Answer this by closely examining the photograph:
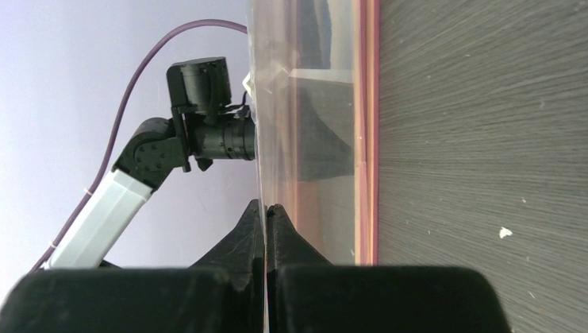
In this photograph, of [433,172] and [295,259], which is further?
[433,172]

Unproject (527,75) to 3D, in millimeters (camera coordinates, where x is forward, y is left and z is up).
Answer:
(198, -130, 51)

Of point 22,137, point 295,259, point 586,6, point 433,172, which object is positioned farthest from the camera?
point 22,137

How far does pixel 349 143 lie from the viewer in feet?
1.278

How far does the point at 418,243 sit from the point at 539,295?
0.120m

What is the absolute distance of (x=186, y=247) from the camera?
829 mm

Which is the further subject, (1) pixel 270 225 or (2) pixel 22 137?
(2) pixel 22 137

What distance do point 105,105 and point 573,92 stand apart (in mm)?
827

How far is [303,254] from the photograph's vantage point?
3.46 inches

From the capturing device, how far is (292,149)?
407 mm

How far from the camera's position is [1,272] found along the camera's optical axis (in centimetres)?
73.2

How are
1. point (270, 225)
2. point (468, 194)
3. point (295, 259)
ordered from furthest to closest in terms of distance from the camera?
point (468, 194)
point (270, 225)
point (295, 259)

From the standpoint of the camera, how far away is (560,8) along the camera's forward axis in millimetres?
178

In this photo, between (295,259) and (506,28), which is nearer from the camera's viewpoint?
(295,259)

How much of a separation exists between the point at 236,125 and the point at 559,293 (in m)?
0.315

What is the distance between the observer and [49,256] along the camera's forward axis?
438 mm

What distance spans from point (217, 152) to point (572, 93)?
1.058 ft

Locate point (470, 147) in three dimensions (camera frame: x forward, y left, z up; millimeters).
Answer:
(247, -123, 13)

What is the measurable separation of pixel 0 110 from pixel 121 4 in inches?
13.97

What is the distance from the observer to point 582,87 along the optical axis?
17.1 centimetres

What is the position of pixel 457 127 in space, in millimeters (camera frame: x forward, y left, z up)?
(256, -119, 28)

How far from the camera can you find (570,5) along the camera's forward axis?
173 millimetres

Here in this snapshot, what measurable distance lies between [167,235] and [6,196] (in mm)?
363
